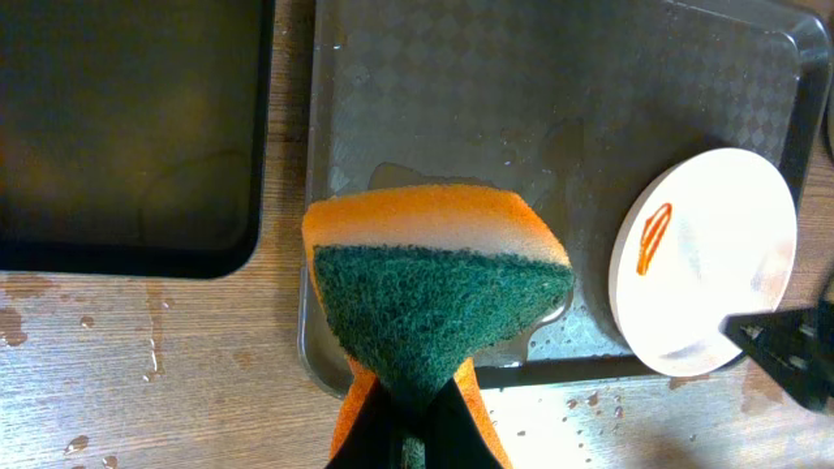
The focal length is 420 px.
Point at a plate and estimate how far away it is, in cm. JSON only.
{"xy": [705, 246], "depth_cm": 35.8}
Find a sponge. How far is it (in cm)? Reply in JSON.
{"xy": [441, 271], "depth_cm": 6.4}
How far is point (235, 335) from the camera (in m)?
0.257
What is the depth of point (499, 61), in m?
0.275
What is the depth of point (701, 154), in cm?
32.3
